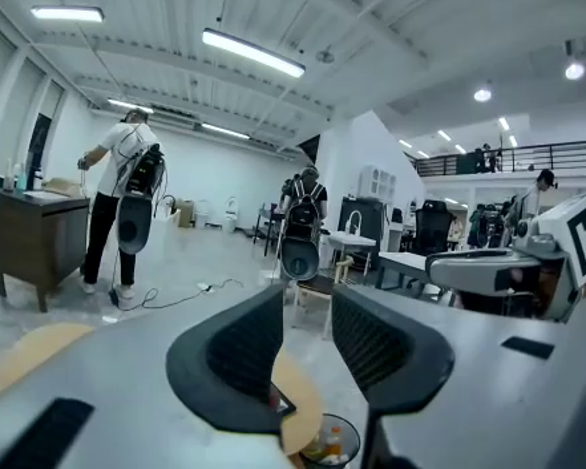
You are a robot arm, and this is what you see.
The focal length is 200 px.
the point at (351, 77) depth: 6.8 ft
the point at (360, 59) depth: 5.5 ft
the point at (247, 136) depth: 15.3 ft
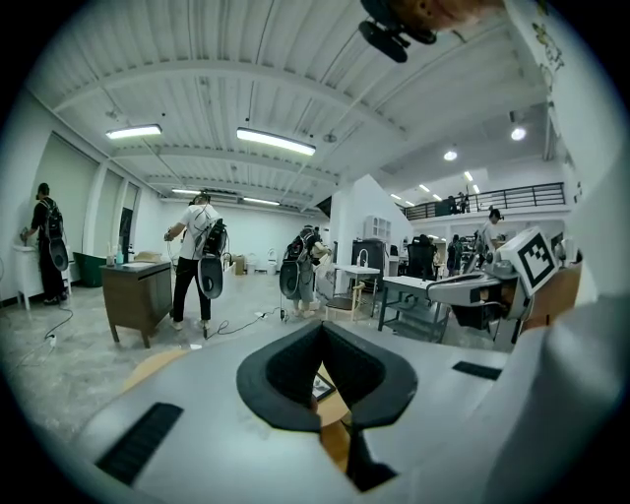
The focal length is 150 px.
the point at (398, 266) depth: 14.3 ft
the point at (370, 149) depth: 7.4 ft
the point at (247, 144) depth: 7.5 ft
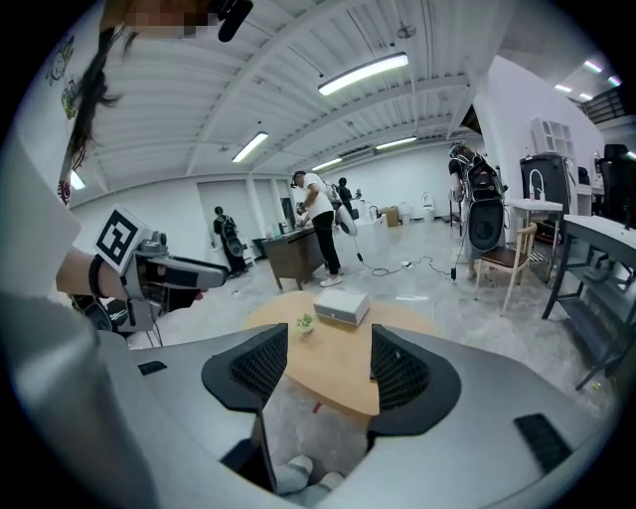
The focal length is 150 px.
the point at (419, 186) depth: 14.6 ft
the point at (320, 254) depth: 7.9 ft
the point at (190, 249) depth: 9.6 ft
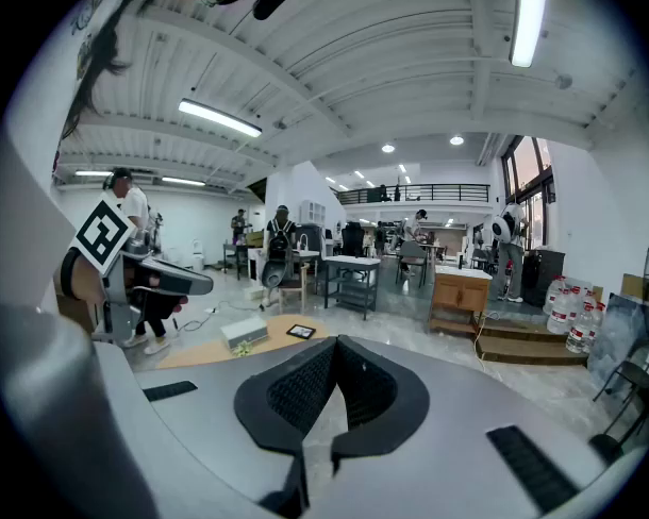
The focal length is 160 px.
the point at (451, 287) depth: 4.5 ft
the point at (217, 137) depth: 7.5 ft
the point at (222, 173) depth: 12.8 ft
